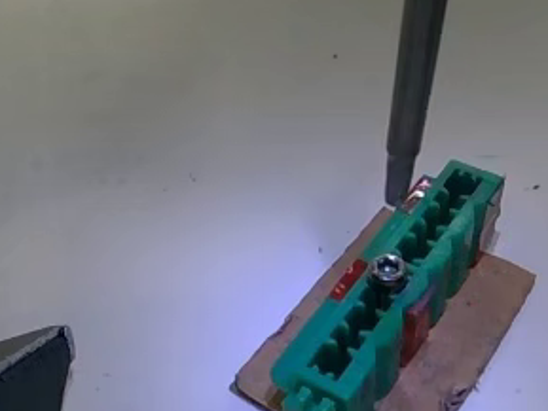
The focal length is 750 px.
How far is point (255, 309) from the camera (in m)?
0.116
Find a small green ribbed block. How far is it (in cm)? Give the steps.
Location: (342, 362)
Opposite edges: (338, 284), (422, 340)
Size in the image = sqrt((422 - 338)**2 + (340 - 284)**2) = 101 px
Physical size ~ 1.4 cm
Distance from the camera = focal length * physical size / size in the image = 750 * 1.4 / 101 = 10.4 cm
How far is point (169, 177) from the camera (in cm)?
13.4
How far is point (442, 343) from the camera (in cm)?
10.8
